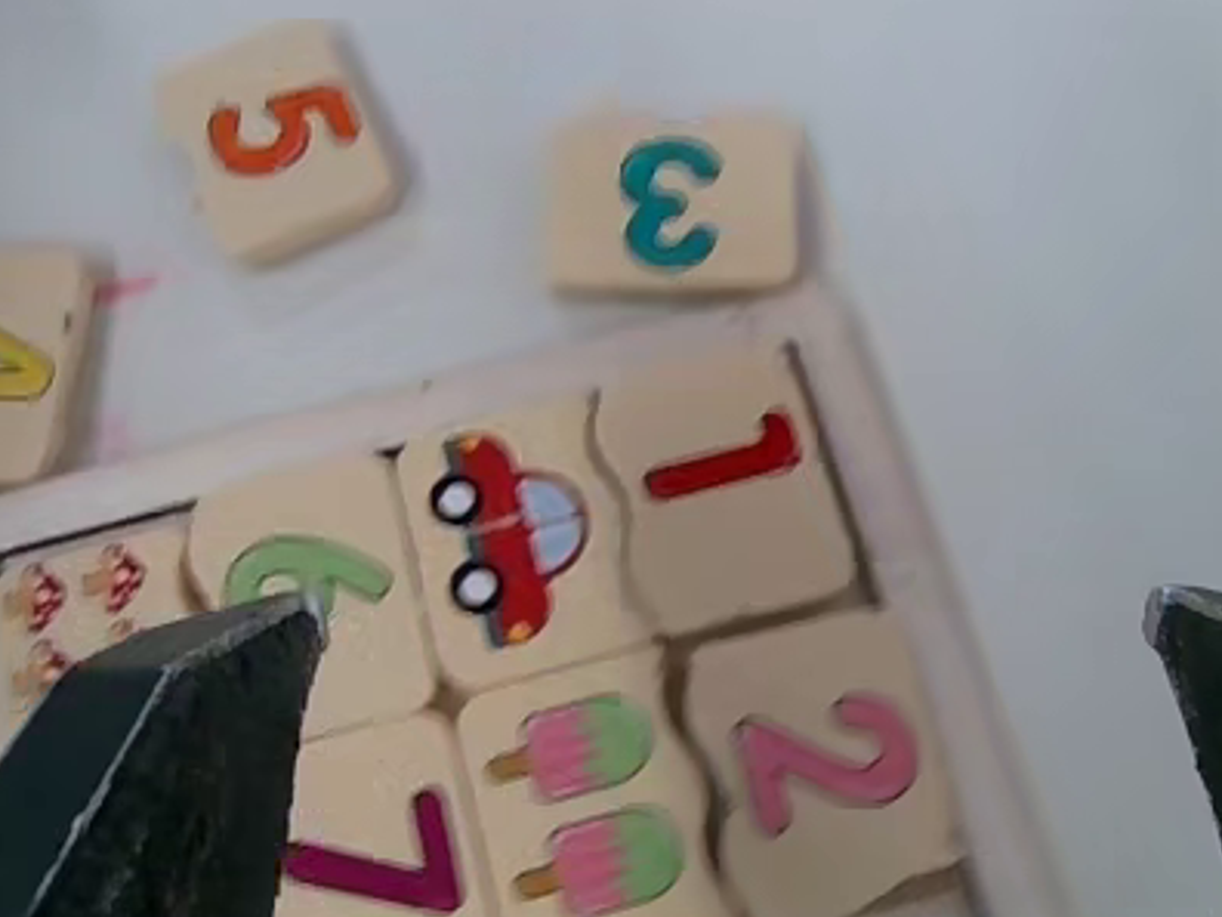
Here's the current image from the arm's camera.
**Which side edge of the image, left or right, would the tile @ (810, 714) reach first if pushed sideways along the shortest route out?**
right

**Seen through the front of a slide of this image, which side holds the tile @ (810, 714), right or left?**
right

